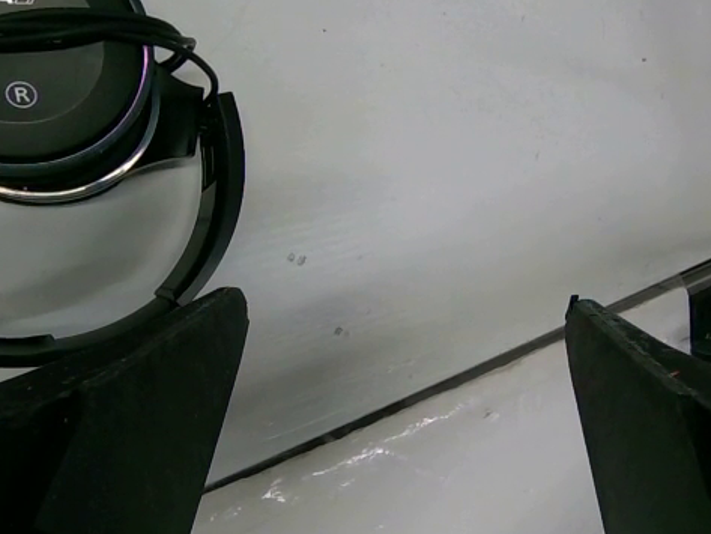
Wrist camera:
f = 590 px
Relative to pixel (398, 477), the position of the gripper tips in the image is higher.
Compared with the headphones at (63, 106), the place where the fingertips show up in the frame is lower.
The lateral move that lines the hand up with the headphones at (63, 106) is 8.9 centimetres left.
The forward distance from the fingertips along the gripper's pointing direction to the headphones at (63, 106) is 4.1 centimetres.
